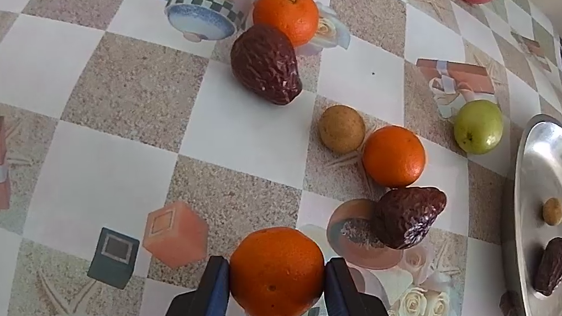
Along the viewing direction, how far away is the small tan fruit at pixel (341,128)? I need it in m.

Looks like 0.173 m.

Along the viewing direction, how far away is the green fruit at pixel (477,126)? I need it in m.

Looks like 0.201 m.

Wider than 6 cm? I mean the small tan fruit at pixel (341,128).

No

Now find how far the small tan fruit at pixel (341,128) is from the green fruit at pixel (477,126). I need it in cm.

Just about 10.8 cm.

